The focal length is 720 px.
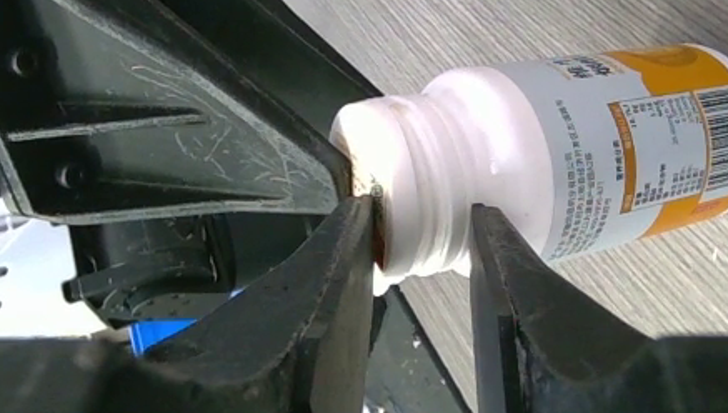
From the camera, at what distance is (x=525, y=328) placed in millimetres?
80

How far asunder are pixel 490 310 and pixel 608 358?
0.06 metres

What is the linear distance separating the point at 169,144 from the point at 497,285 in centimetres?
10.0

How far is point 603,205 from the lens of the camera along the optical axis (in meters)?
0.15

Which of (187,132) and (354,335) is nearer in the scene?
(354,335)

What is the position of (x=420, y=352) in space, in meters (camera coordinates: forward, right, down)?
(0.394, 0.032, 0.077)

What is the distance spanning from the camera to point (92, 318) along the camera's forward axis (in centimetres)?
41.8

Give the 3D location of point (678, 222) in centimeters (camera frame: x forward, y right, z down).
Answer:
(17.3, 7.8, 0.4)

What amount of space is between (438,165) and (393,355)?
297 mm

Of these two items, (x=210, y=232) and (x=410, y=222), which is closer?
(x=410, y=222)

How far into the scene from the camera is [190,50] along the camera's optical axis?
15.5 cm

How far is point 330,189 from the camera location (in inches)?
6.22

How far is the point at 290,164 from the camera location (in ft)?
0.52

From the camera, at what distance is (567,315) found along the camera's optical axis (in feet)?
0.28

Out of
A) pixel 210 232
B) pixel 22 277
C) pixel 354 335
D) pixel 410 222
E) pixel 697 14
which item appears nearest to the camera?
pixel 354 335

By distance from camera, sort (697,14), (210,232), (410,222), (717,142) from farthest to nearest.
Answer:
(210,232) > (697,14) > (717,142) > (410,222)

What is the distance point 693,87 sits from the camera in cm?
16.7

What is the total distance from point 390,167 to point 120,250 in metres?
0.31

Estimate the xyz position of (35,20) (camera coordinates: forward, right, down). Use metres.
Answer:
(0.166, -0.073, -0.042)

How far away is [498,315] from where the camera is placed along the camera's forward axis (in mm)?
88

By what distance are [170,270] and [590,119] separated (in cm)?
31.3

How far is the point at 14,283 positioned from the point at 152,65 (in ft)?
0.98

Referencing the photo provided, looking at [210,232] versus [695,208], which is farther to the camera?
[210,232]
